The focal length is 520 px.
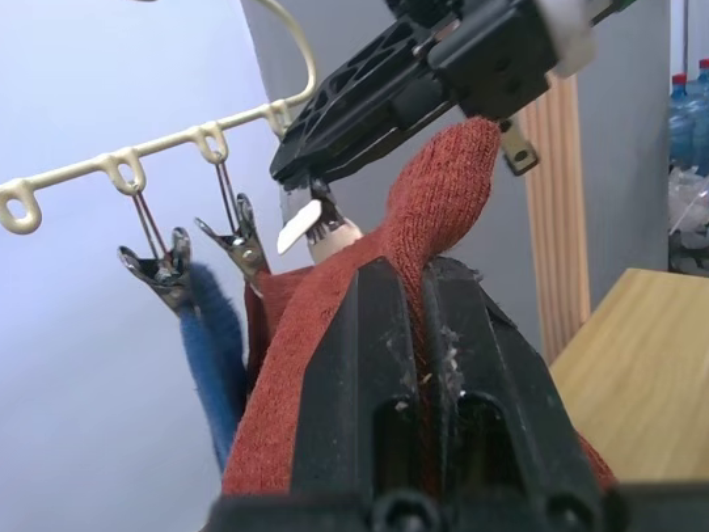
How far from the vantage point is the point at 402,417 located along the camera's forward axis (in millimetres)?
63

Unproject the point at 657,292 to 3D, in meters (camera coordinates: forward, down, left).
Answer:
(0.426, 0.023, -0.259)

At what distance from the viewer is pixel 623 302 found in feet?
1.43

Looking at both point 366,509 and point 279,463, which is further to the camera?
point 279,463

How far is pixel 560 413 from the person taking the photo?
0.06 m

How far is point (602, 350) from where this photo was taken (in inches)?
16.02

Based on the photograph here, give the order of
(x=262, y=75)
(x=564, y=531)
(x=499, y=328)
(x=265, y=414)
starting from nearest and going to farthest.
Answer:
(x=564, y=531)
(x=499, y=328)
(x=265, y=414)
(x=262, y=75)

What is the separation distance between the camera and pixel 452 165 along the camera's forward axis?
105 mm

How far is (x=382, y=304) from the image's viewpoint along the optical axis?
0.08 m

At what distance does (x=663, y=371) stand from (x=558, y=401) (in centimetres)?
37.3

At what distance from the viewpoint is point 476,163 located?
0.11 meters

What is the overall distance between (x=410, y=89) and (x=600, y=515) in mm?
142

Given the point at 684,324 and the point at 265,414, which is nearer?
the point at 265,414

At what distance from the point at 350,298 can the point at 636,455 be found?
32.9 centimetres

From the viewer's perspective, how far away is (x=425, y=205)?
102 mm

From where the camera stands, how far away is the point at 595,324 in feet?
1.41

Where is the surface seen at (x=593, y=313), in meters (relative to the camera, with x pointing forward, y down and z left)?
(0.437, 0.041, -0.208)

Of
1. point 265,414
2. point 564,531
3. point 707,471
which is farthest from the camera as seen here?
point 707,471

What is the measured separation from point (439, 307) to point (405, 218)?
3.0 centimetres

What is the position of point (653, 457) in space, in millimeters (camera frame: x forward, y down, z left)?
(322, 123, -191)

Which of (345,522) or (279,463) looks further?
(279,463)

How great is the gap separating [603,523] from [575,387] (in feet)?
1.23

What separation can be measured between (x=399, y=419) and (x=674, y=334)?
412mm
